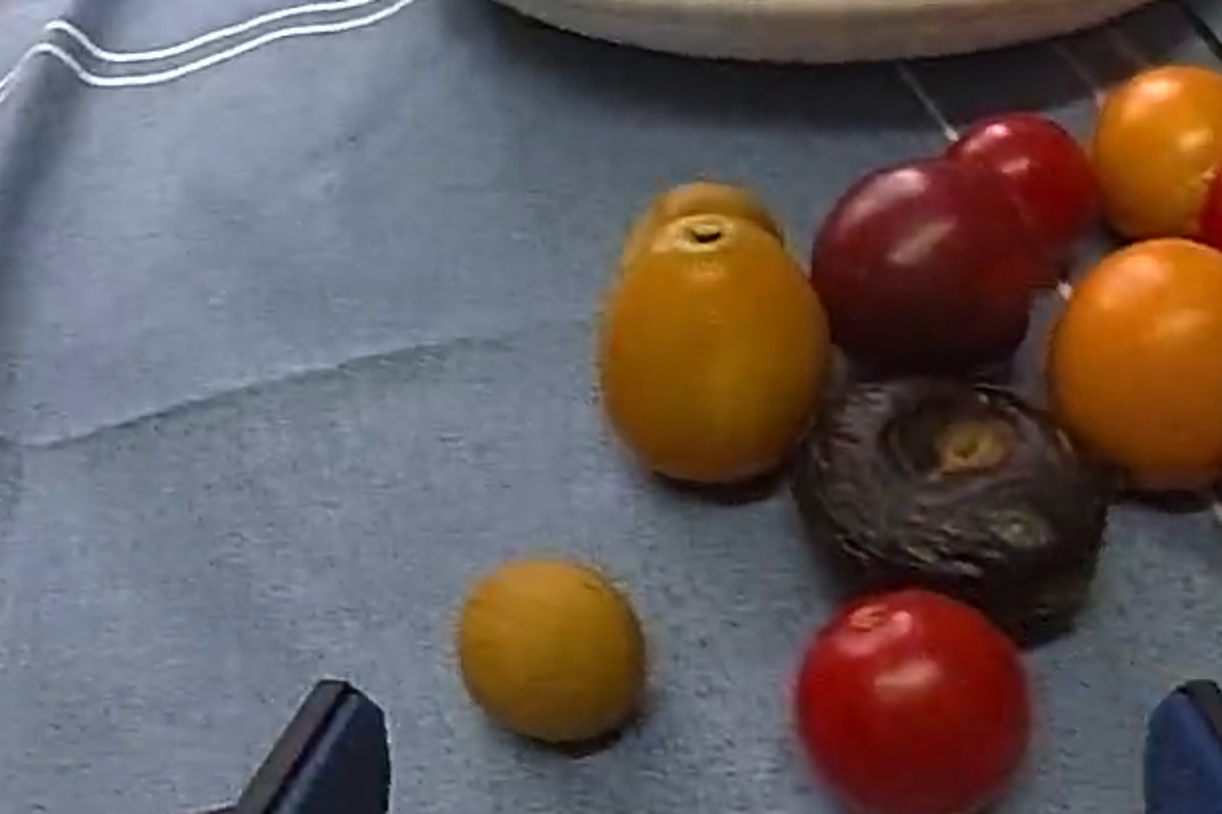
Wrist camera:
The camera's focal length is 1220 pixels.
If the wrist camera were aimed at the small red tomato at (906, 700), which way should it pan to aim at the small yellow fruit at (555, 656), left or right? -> left
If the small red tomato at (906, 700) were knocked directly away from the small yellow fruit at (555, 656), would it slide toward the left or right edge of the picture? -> right
